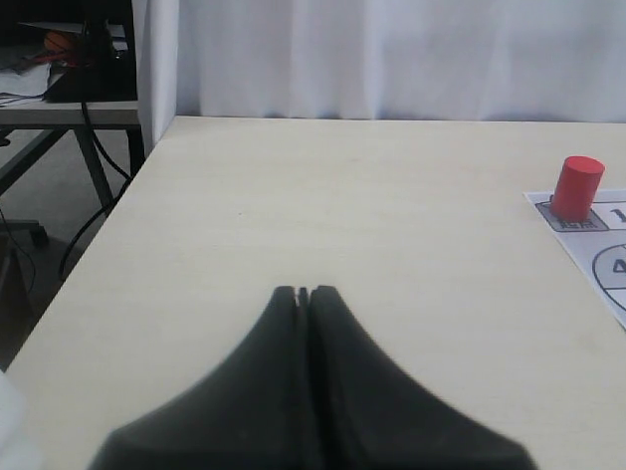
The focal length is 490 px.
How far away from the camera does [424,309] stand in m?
0.375

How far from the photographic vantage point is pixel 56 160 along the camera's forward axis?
2.032 metres

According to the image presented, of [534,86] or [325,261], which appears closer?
[325,261]

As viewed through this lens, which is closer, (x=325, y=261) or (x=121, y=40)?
(x=325, y=261)

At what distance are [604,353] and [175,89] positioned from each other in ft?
1.905

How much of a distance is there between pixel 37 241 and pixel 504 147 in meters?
1.444

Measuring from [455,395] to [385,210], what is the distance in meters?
0.215

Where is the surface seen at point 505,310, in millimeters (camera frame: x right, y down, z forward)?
(144, 56, 372)

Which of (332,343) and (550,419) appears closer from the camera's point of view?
(332,343)

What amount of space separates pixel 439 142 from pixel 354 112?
0.426 ft

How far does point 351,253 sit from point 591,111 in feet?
1.455

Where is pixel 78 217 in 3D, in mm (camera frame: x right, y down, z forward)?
(-796, -60, 1672)

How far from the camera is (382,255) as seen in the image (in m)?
0.431

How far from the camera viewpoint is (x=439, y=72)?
0.638 meters

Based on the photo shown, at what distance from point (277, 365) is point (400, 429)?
2.5 cm

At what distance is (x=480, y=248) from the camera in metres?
0.435

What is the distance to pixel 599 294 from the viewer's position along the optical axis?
381mm

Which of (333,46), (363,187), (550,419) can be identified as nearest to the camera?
(550,419)

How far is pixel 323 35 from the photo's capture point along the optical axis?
615mm

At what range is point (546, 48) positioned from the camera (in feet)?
2.015

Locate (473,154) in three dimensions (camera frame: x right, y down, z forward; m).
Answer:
(0.192, -0.096, 0.587)

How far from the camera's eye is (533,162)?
566mm

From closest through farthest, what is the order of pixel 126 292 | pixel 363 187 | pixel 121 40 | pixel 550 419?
1. pixel 550 419
2. pixel 126 292
3. pixel 363 187
4. pixel 121 40
